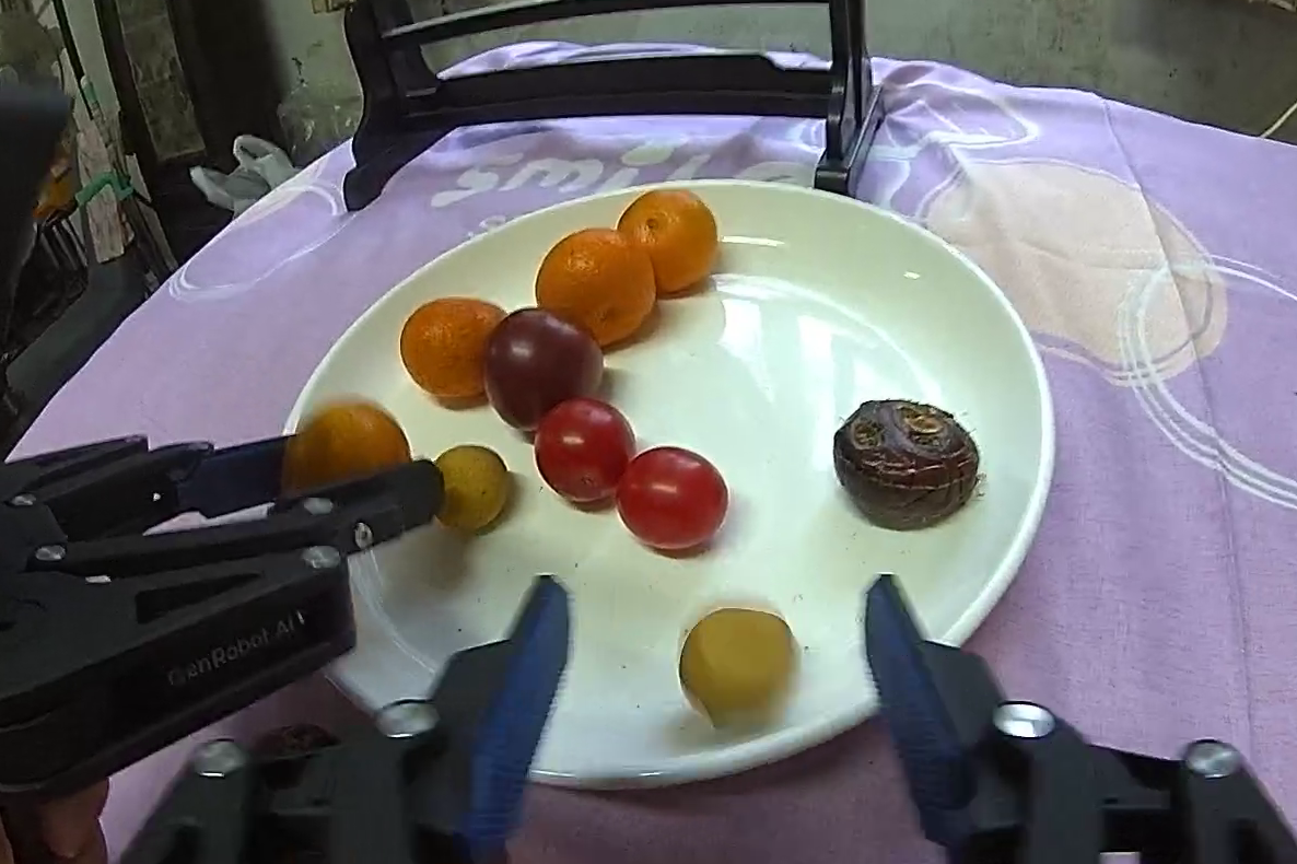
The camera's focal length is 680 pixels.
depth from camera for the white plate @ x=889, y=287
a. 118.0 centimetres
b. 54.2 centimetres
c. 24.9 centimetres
c. 24.9 centimetres
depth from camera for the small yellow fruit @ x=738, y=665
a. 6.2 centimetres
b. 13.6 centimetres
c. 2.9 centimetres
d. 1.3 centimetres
b. 13.6 centimetres
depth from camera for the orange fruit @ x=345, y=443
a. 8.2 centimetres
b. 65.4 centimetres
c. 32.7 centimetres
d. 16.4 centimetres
d. 16.4 centimetres
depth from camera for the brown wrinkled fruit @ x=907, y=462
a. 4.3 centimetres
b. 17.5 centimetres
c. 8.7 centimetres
b. 17.5 centimetres
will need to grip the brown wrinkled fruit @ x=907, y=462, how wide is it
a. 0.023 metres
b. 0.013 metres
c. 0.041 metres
c. 0.041 metres
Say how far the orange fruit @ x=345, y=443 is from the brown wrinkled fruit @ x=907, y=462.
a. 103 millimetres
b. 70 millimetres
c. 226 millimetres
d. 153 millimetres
d. 153 millimetres
